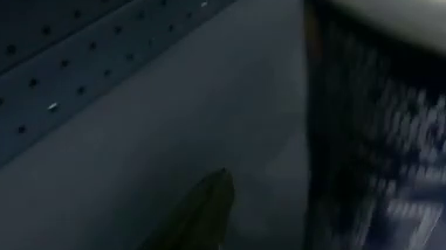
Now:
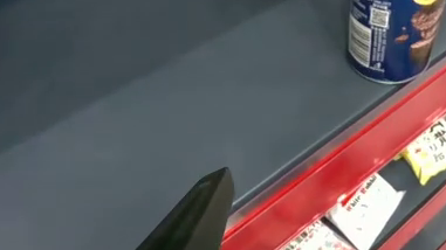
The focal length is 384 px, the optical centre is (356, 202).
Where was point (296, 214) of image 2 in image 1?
out of view
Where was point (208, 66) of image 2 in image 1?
out of view
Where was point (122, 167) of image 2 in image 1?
out of view
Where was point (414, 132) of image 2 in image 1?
out of view
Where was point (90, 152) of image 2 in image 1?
out of view
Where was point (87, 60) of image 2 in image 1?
out of view
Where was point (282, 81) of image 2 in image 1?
out of view
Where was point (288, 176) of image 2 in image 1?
out of view
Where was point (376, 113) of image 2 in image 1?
out of view
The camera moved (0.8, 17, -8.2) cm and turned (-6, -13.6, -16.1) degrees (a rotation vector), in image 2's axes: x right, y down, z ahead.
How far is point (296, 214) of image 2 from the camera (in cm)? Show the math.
Match in image 1: out of view, so can't triangulate
Depth by eye ≈ 25.6 cm
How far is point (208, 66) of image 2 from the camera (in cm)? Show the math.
Match in image 1: out of view, so can't triangulate
Depth by eye ≈ 28.9 cm
